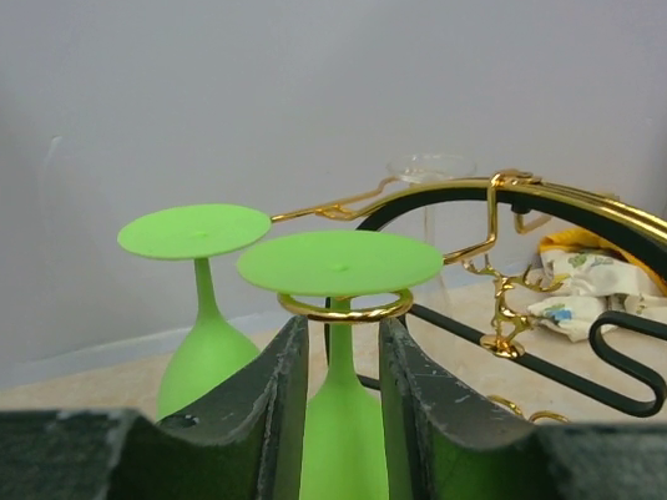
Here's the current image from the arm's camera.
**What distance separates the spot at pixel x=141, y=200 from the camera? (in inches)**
21.5

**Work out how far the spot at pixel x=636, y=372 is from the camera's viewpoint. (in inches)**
8.3

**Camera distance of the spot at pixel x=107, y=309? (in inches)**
22.9

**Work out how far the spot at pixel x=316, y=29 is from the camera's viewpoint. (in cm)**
54.1

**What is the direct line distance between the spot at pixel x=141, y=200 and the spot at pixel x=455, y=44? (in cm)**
42.0

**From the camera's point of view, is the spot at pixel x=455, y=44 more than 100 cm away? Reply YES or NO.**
NO.

